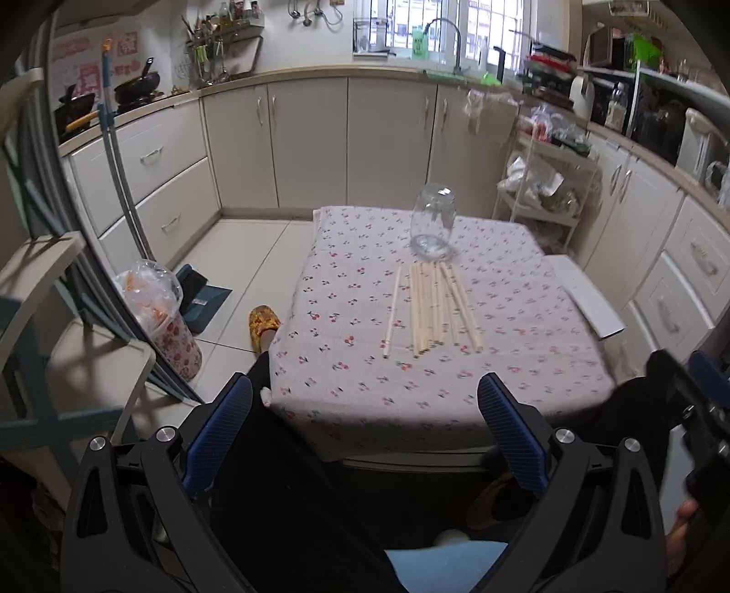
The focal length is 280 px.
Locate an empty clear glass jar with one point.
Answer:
(432, 221)

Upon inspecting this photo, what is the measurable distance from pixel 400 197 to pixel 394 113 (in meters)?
0.420

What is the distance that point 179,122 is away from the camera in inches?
35.15

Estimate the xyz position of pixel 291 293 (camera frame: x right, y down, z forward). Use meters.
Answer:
(-0.278, -0.012, 1.068)

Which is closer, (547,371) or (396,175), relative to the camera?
(547,371)

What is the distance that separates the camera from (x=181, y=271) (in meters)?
0.816

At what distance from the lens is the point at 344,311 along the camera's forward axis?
0.417 meters

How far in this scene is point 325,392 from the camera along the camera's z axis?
316mm

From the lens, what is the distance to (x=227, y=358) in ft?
2.756

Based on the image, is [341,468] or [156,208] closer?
[341,468]

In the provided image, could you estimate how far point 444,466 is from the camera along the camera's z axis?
2.017ft

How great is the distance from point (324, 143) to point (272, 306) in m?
0.768

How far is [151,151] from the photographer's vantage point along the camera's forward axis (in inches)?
31.16

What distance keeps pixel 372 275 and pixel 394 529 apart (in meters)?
0.592

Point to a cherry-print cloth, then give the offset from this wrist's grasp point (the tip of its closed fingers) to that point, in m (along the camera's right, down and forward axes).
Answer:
(347, 365), offset (-0.020, 0.052, 0.218)

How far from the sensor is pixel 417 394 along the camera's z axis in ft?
1.056

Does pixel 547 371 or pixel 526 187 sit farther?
pixel 526 187

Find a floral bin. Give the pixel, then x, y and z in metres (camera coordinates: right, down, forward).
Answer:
(169, 329), at (-0.528, 0.087, 0.632)

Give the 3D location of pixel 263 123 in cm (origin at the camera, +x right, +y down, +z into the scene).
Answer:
(-47.3, -82.1, 108.5)

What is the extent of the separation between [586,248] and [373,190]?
105.5cm
